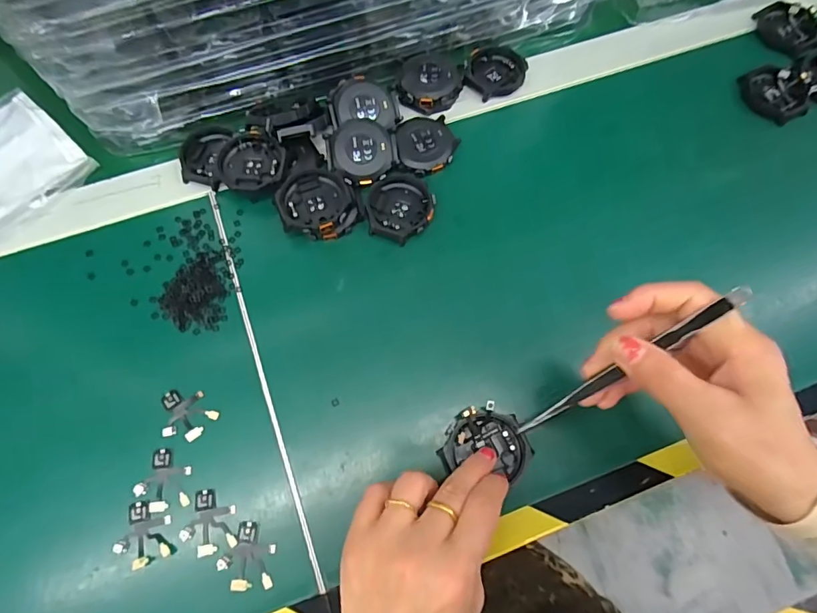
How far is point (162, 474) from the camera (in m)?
0.285
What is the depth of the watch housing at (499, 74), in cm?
39.5
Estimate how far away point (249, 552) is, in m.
0.272
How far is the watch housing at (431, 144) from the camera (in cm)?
37.1
